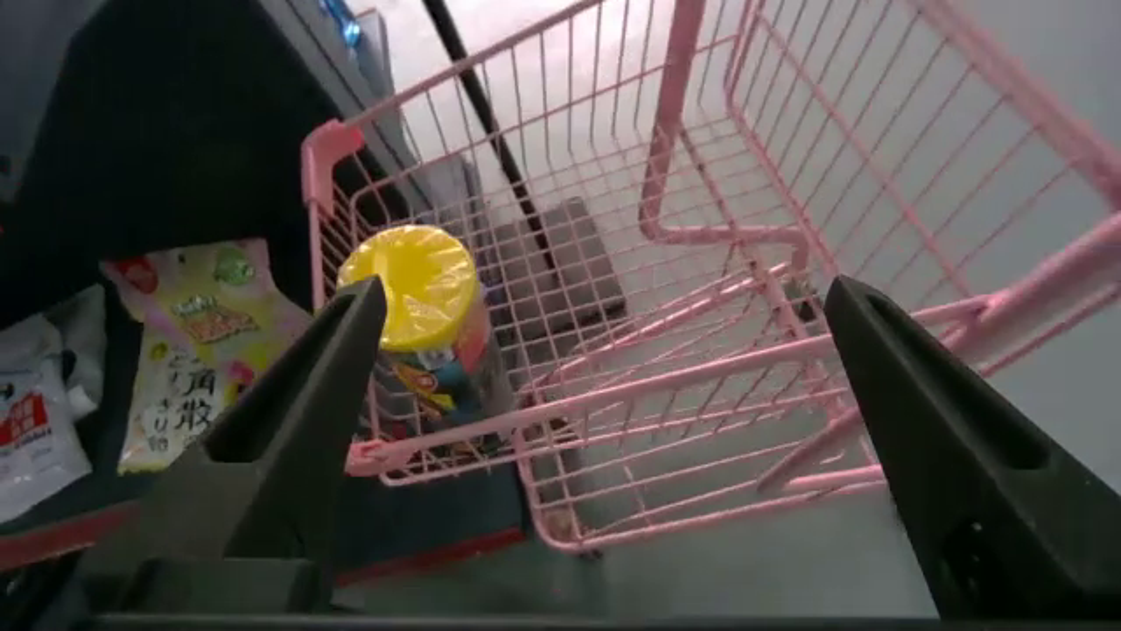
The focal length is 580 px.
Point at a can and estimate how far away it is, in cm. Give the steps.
Location: (442, 353)
Opposite edges: (384, 357), (482, 298)
Span in pixels = sqrt((482 - 384)^2 + (357 - 298)^2) = 114 px
Physical span ≈ 5.6 cm
Distance from the camera = focal length * physical span / span in pixels = 580 * 5.6 / 114 = 28.5 cm
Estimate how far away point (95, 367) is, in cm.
70.9
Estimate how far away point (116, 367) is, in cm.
71.7
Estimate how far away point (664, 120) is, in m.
0.632
